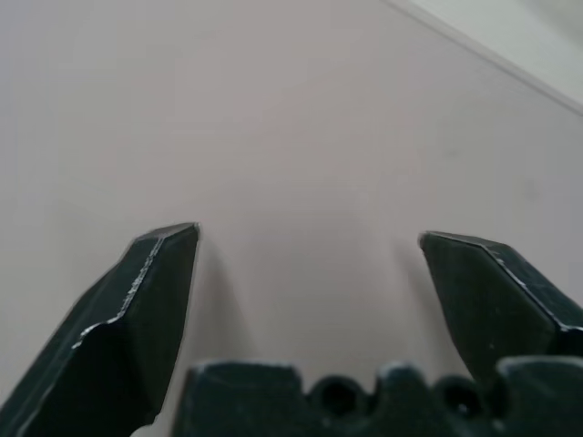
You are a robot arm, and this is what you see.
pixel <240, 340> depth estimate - 103 millimetres
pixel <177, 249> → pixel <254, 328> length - 39 millimetres
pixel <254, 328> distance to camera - 105 millimetres
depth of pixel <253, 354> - 103 millimetres
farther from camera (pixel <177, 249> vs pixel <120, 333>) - Pixel <177, 249>
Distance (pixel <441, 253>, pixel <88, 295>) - 79 millimetres
